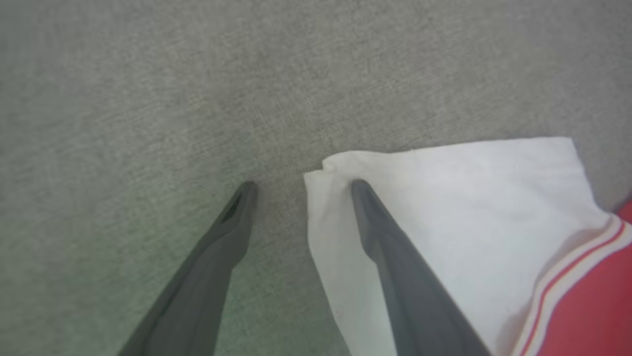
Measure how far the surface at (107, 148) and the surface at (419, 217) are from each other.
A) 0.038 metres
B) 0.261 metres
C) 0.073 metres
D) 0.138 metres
D) 0.138 metres
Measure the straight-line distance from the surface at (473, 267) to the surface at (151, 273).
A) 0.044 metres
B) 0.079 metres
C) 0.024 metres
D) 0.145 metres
D) 0.145 metres
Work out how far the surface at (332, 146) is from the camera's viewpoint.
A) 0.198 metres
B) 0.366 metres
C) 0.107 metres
C) 0.107 metres
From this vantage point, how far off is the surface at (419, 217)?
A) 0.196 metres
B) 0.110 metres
B) 0.110 metres
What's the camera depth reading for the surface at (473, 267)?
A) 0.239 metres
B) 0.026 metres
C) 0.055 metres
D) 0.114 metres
D) 0.114 metres
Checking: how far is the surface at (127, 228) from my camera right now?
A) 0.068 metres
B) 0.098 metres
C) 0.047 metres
B) 0.098 metres
